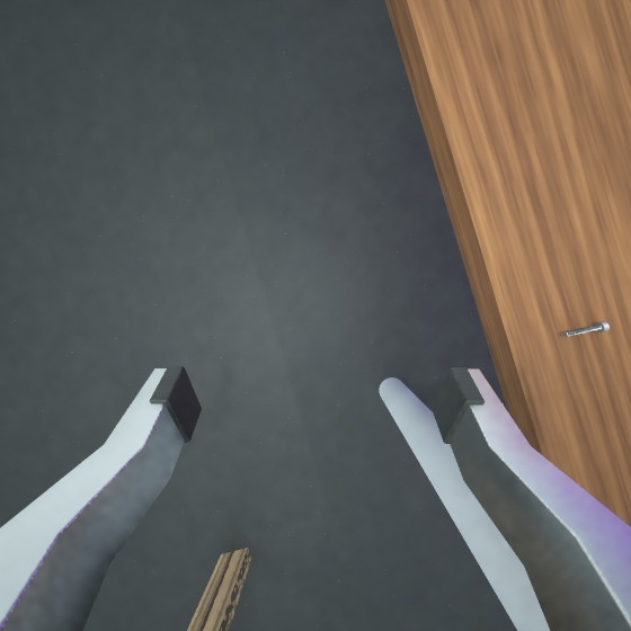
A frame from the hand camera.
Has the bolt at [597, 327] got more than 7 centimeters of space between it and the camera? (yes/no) Yes.
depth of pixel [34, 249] Depth: 105.6 centimeters.
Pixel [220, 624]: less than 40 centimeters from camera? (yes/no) No.
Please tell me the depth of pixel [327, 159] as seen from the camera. About 99.5 centimeters from the camera.
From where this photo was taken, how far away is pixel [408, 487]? 100.2 centimeters from the camera.
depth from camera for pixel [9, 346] Close to 106.8 centimeters.
